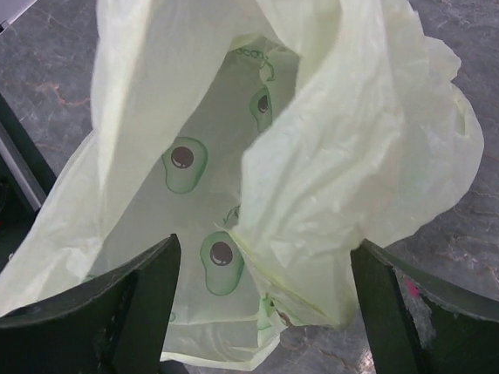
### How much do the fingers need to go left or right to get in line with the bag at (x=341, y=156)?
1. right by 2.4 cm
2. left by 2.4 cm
1.

